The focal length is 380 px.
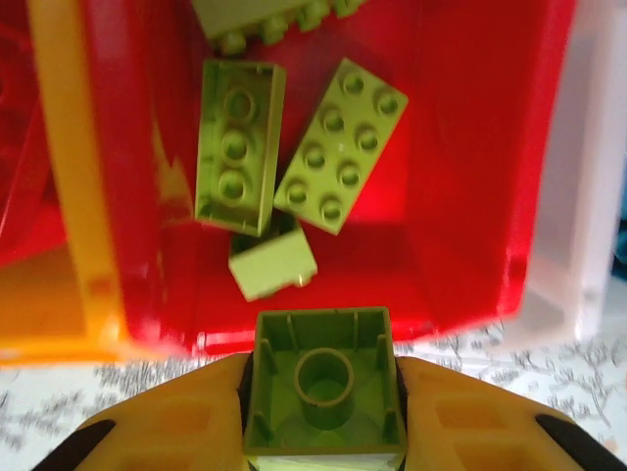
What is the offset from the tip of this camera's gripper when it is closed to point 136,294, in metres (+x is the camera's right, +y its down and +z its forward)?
(-0.050, -0.019, 0.008)

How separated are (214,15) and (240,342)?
116mm

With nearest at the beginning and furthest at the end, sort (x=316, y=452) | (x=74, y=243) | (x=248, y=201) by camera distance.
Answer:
1. (x=316, y=452)
2. (x=74, y=243)
3. (x=248, y=201)

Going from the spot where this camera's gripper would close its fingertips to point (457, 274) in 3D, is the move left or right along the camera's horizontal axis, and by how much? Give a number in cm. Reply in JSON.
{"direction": "right", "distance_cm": 5.1}

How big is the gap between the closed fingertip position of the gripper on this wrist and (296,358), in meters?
0.009

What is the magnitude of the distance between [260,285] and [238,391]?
8.2 centimetres

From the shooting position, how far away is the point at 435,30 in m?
0.149

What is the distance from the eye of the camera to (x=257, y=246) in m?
0.149

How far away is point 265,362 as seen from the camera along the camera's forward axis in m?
0.089

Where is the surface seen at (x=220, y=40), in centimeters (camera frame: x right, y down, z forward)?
(-3.3, -6.6, 12.9)

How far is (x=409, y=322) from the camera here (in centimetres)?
15.8

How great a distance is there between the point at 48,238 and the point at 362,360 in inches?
4.61

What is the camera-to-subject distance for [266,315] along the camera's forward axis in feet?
0.300

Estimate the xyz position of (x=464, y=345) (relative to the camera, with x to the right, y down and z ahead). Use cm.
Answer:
(8.7, 6.4, 22.3)

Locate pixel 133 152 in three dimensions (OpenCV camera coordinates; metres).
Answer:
(-0.044, -0.020, 0.091)

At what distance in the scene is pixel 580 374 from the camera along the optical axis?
9.64 inches

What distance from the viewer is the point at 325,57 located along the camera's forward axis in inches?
6.35

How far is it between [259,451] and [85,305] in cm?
6.3

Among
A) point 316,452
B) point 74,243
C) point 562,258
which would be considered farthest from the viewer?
point 562,258

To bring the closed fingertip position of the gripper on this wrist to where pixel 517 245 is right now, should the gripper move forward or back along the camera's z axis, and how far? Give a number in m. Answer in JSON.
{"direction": "forward", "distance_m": 0.023}

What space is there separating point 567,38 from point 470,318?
90 mm

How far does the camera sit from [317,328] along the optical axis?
0.311 feet

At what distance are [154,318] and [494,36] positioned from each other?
0.130 m

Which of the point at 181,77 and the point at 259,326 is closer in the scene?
the point at 259,326

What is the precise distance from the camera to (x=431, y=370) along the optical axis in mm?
80

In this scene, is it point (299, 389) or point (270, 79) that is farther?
point (270, 79)

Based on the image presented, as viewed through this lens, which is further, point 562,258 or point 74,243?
point 562,258
